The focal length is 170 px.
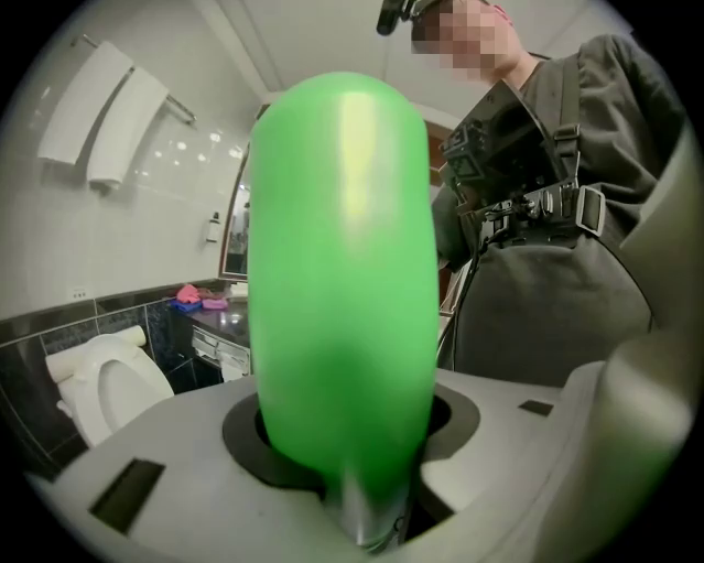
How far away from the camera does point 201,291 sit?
71.5cm

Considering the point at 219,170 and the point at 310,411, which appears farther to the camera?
the point at 219,170

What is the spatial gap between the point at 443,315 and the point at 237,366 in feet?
4.260

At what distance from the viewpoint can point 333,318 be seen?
1.73 inches

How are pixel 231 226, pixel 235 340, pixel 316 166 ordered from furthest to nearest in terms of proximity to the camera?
pixel 231 226, pixel 235 340, pixel 316 166

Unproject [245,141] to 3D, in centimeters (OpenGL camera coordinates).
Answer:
(-67.8, 88.2, -73.3)

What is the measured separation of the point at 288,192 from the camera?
44mm

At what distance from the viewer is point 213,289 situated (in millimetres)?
838

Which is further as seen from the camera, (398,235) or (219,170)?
(219,170)

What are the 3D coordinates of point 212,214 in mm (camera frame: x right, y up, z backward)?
(-778, 367, -712)

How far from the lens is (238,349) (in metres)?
0.555

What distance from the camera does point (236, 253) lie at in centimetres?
97.8

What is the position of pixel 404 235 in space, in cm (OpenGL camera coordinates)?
(1.7, 1.4, -4.9)

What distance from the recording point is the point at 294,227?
0.044 metres

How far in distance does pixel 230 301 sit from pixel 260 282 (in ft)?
3.346

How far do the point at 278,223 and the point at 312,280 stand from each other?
0.021m

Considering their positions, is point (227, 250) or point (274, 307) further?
point (227, 250)

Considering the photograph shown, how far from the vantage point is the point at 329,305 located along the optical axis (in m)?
0.044

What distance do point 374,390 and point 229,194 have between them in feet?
3.934

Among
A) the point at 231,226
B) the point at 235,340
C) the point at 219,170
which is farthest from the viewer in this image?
the point at 231,226

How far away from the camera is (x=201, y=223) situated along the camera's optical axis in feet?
2.158

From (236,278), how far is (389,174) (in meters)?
1.190
